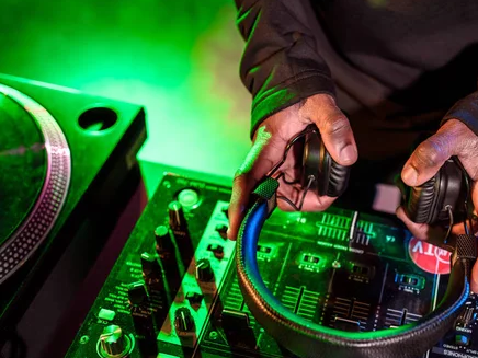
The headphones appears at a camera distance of 60 cm.
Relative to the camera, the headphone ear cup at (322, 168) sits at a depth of 74 cm.
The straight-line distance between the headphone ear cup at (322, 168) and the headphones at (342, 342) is 18 cm.
